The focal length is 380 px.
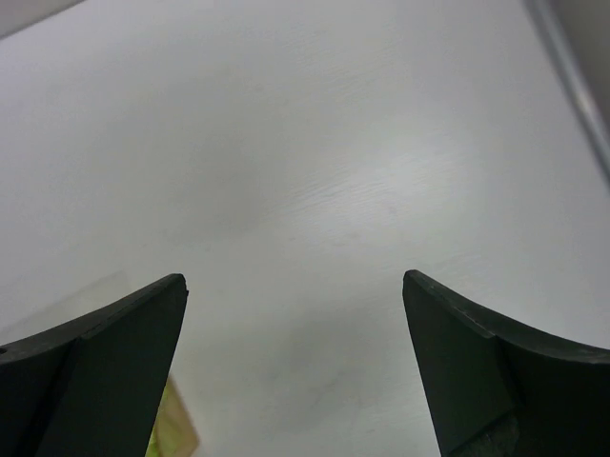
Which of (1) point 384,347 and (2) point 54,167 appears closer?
(1) point 384,347

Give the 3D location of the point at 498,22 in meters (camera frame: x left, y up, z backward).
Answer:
(-0.177, 0.194, -0.345)

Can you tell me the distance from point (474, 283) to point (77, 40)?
0.470m

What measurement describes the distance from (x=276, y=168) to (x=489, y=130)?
199 mm

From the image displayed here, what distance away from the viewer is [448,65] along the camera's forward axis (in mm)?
349

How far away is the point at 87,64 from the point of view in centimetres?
39.2

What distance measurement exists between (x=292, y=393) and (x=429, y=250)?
0.607 feet

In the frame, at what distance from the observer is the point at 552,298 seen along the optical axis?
0.330m

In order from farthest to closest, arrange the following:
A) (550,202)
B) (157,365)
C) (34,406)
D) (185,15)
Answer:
(185,15) > (550,202) > (157,365) > (34,406)

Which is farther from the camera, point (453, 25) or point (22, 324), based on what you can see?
point (22, 324)

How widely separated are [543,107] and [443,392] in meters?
0.331

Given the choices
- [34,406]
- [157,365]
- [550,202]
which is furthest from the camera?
[550,202]

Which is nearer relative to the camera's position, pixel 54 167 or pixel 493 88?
pixel 493 88

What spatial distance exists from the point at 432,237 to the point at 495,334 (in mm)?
273

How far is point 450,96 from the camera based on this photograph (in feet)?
1.138

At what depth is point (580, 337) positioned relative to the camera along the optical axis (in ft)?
1.070

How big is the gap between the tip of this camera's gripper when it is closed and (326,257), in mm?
207

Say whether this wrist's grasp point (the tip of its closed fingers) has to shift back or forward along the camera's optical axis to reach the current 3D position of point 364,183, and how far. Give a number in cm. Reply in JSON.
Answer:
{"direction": "forward", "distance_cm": 20.4}

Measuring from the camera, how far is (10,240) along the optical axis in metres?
0.395

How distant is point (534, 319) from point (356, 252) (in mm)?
167

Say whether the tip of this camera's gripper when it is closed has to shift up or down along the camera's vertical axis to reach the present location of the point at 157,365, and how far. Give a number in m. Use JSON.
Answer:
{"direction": "down", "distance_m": 0.024}

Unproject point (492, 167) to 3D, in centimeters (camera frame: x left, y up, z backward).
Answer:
(-16.8, 5.8, -34.0)

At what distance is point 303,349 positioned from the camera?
354 millimetres

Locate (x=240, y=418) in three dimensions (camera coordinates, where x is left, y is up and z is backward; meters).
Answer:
(0.063, -0.180, -0.359)

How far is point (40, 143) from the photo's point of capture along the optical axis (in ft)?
1.298

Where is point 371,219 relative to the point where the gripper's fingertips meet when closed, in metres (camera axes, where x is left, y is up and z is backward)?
(-0.065, 0.030, -0.202)

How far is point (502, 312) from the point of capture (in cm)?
33.5
